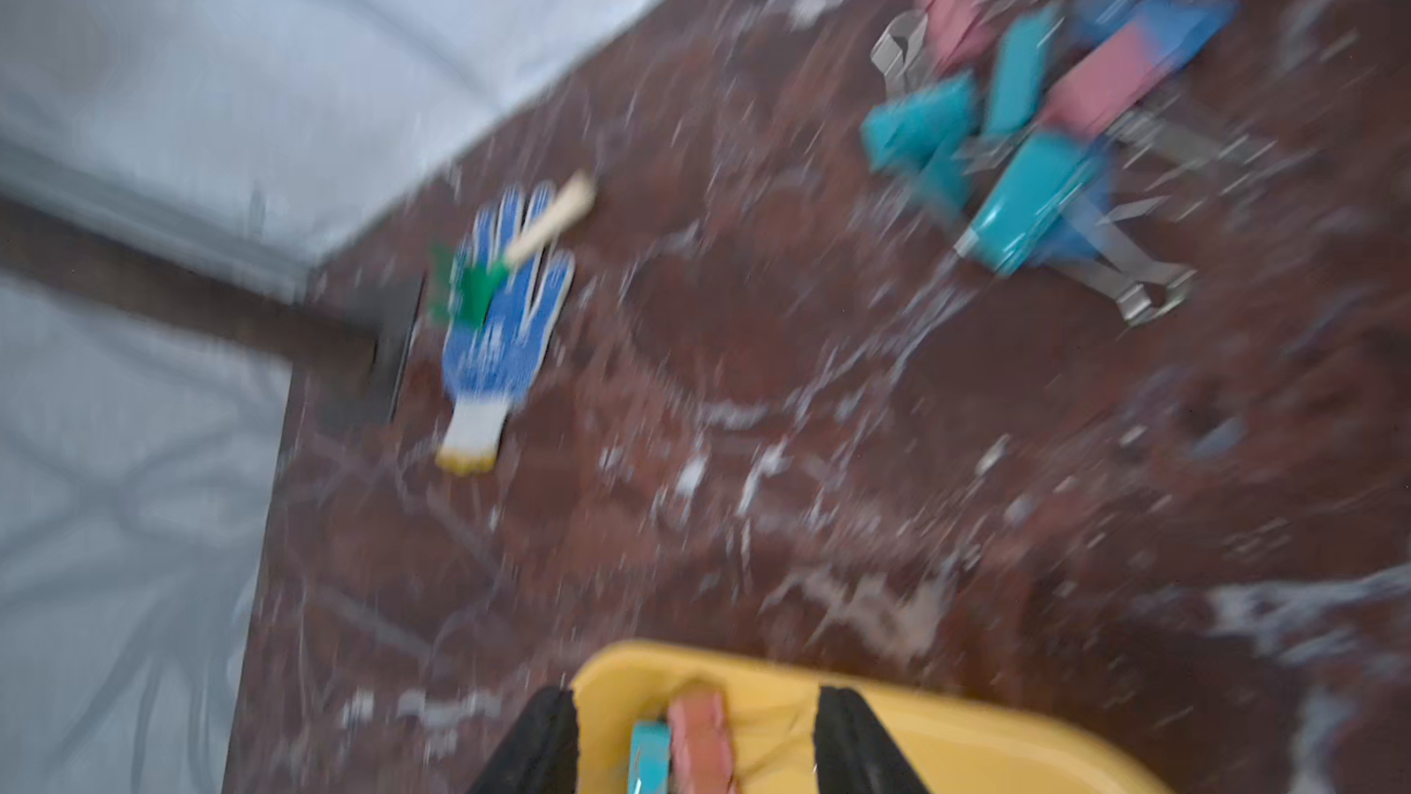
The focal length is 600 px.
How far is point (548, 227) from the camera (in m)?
0.462
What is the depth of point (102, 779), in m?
0.540
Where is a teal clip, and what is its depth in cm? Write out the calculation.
Position in the image: (1021, 63)
Edge pixels: (1004, 134), (1036, 10)
Span in the image = √((1036 - 1004)² + (134 - 10)²) = 128 px
True span ≈ 5.8 cm
Distance = focal length × true span / span in the image = 600 × 5.8 / 128 = 27.2 cm
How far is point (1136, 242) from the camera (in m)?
0.251
